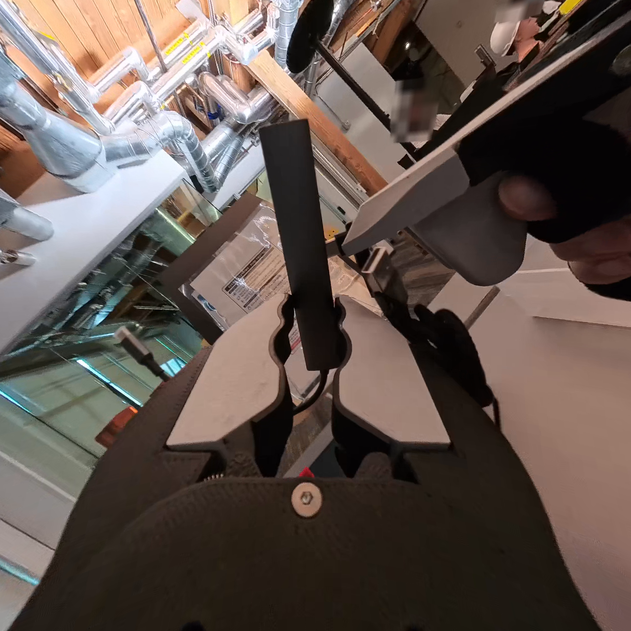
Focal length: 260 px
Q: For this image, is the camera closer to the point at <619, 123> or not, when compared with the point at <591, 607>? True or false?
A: True
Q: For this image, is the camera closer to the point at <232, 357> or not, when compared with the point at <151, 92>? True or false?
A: True
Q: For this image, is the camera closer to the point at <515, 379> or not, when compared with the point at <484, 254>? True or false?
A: False
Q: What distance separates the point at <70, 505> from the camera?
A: 229.9 centimeters
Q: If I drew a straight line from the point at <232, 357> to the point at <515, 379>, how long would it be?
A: 38.6 centimeters
